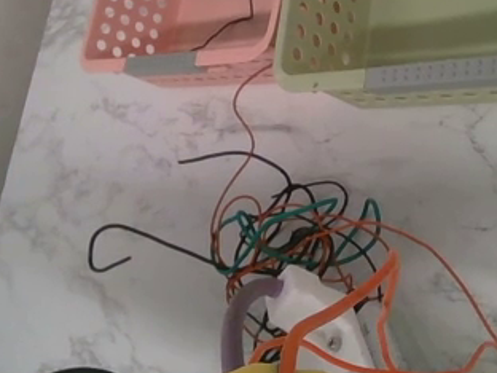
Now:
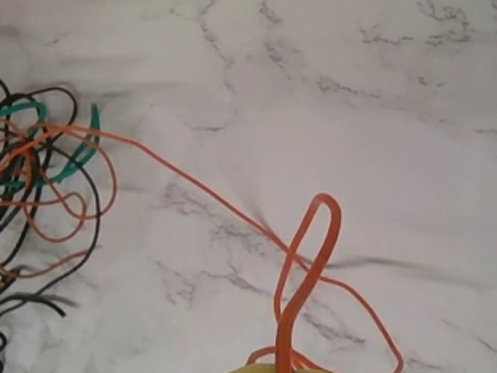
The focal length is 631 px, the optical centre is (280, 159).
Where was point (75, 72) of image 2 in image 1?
[346, 169]
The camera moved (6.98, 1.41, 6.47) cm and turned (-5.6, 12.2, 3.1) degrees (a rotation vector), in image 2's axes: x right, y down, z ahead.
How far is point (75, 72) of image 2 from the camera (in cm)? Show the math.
Match in image 1: (346, 169)
Lens distortion: small
Corrected for the turn = (346, 169) rotated by (5.6, -12.2, -3.1) degrees = (210, 107)
Shift in x = 210 - 75 = 135 px
Pixels from centre = 210 - 280 = -70 px
Depth = (focal length * move right - pixels from centre * move ahead) / shift = (631 * 6.98 - (-70) * 6.47) / 135 = (4404.38 - (-452.9)) / 135 = 4857.28 / 135 = 36.0 cm
